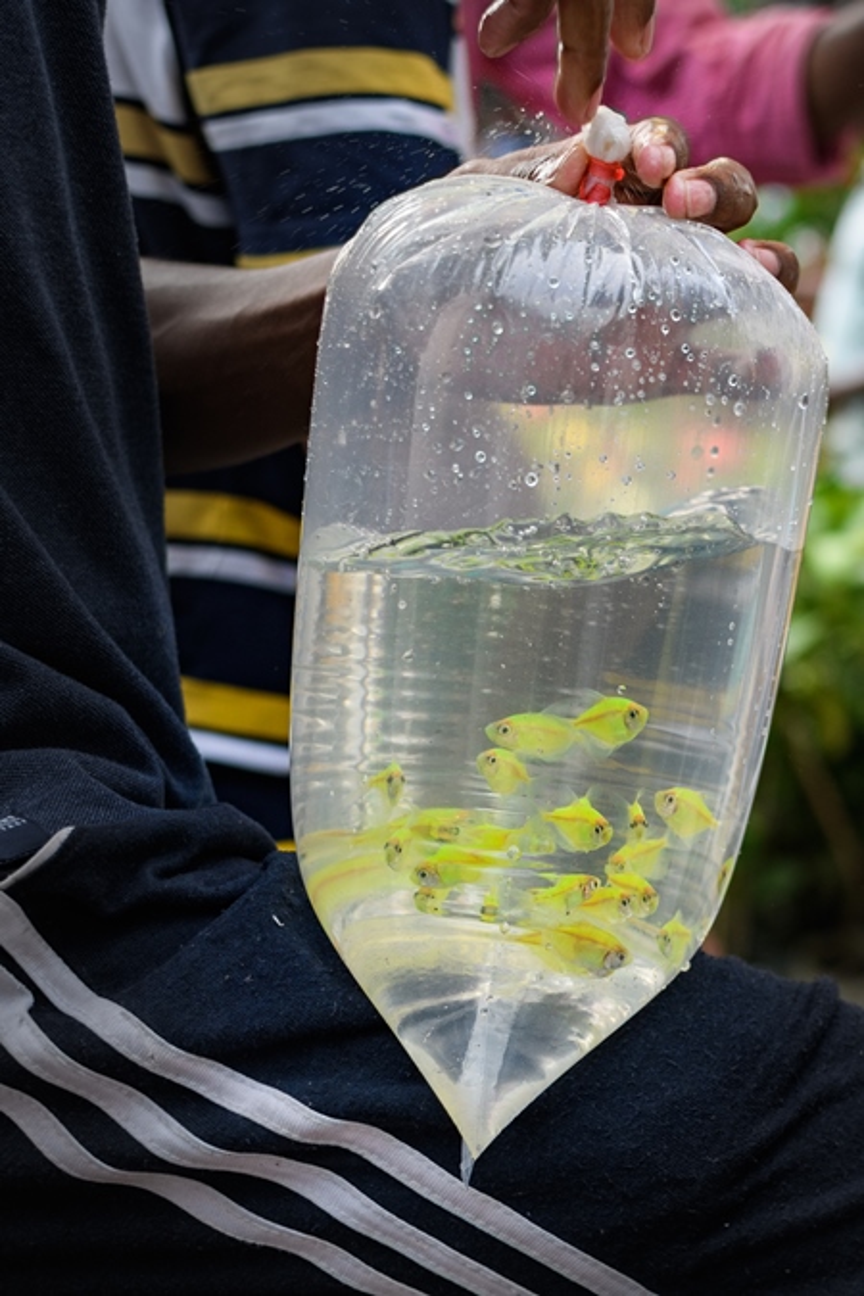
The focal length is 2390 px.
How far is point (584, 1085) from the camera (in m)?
0.842
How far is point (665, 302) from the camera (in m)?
0.847
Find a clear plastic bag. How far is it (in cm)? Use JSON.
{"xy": [538, 615], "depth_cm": 83.5}
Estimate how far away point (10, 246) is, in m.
0.857
